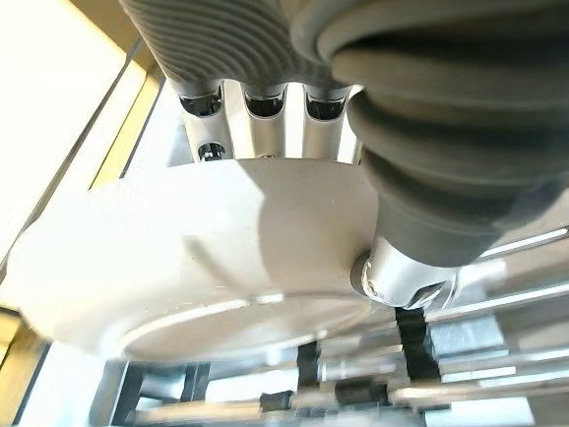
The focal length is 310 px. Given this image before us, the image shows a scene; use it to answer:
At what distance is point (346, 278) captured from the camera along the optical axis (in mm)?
109

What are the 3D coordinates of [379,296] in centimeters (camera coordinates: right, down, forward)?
(3.2, 2.8, 10.2)

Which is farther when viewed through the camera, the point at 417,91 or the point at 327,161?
the point at 327,161

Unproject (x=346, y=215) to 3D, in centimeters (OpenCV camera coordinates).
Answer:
(2.1, 0.1, 10.6)

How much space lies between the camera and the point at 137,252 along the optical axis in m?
0.10

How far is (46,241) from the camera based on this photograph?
0.10 metres

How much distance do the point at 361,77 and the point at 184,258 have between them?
7.3cm

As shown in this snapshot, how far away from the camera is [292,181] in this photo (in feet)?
0.32

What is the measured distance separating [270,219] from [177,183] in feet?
0.10

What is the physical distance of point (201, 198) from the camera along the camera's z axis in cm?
9.5

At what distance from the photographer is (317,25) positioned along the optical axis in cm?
5.5

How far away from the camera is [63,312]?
0.381ft

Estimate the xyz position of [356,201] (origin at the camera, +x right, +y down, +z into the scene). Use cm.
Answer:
(2.5, -0.4, 10.6)

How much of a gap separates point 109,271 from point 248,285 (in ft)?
0.15

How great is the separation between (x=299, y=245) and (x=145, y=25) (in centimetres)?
7.1

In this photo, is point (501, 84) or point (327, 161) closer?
point (501, 84)

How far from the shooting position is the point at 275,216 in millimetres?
98

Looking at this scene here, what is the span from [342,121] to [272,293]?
0.282 feet

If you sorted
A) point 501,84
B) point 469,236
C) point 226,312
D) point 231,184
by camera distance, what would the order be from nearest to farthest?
point 501,84, point 469,236, point 231,184, point 226,312

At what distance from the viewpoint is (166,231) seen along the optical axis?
96mm

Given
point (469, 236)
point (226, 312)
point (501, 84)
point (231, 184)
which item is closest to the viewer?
point (501, 84)

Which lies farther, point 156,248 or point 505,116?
point 156,248

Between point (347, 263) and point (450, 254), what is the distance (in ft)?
0.13
